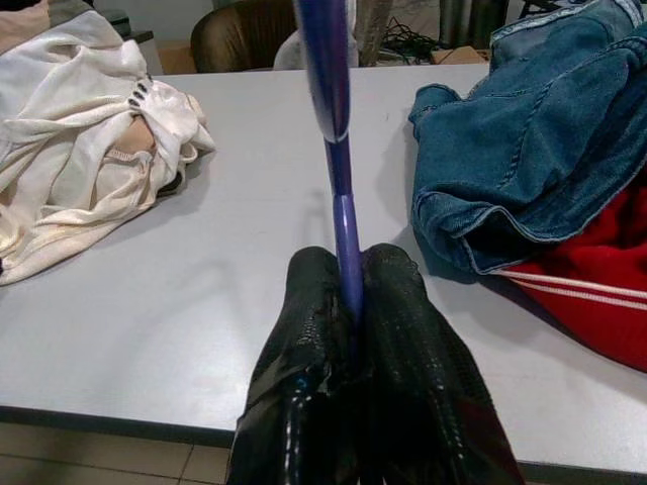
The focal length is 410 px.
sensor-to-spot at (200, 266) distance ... 0.286 m
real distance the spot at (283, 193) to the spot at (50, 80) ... 0.199 m
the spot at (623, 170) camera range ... 0.231 m
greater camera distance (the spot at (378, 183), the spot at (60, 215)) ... The spot at (378, 183)
